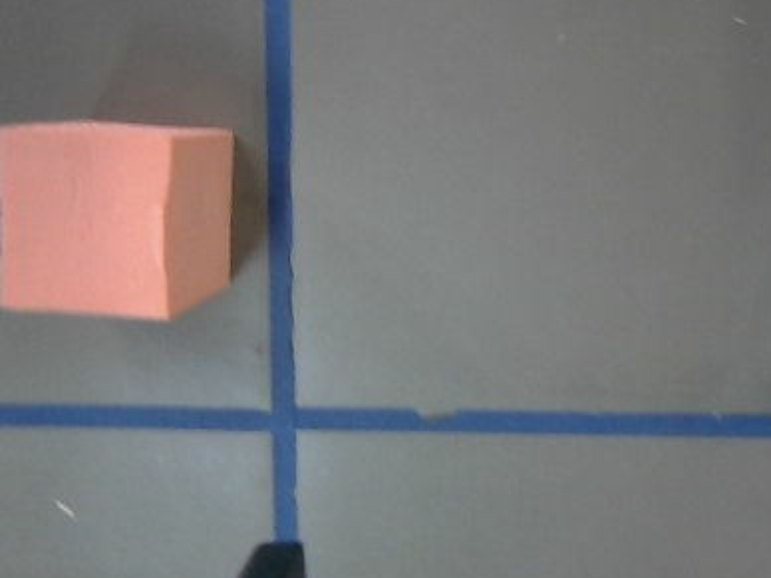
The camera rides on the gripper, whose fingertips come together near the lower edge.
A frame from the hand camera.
Determine the lateral and vertical displacement of the end effector required to align it with the orange block @ 114,209 in the end effector's frame. Answer in m. Use a full sentence.
Answer:
To face the orange block @ 114,209 head-on, the hand should translate 0.144 meters left and 0.049 meters up.
Is the orange block @ 114,209 still farther away than 0.08 meters along the line the tool tip is pointing? Return a boolean.
Answer:
True
